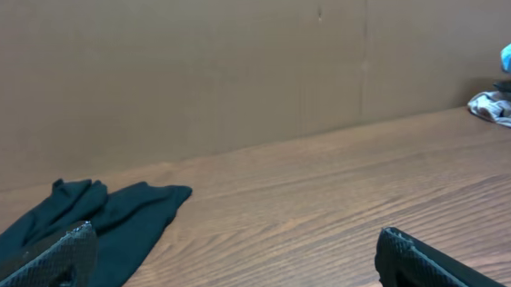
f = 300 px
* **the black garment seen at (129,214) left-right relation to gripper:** Left
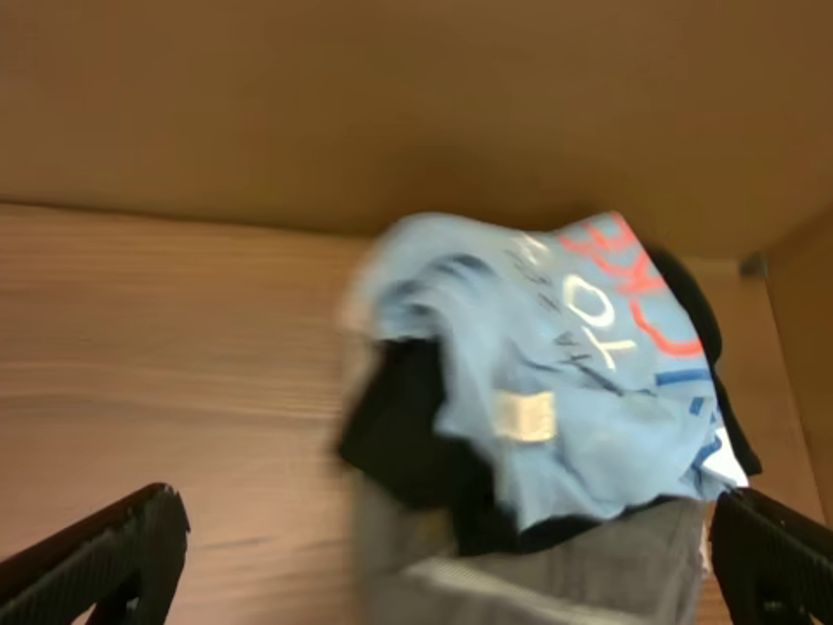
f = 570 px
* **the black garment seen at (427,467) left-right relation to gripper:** Left
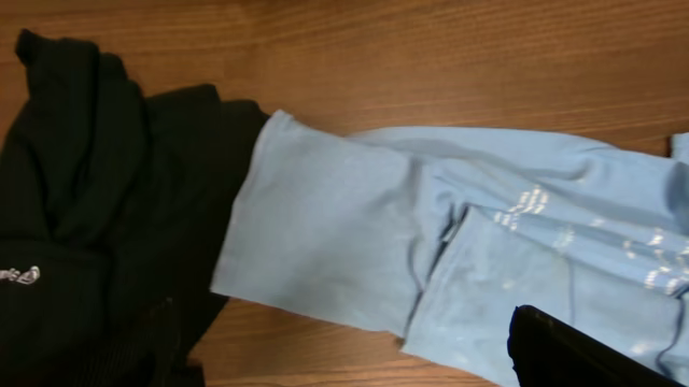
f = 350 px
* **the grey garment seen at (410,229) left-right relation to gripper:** Right
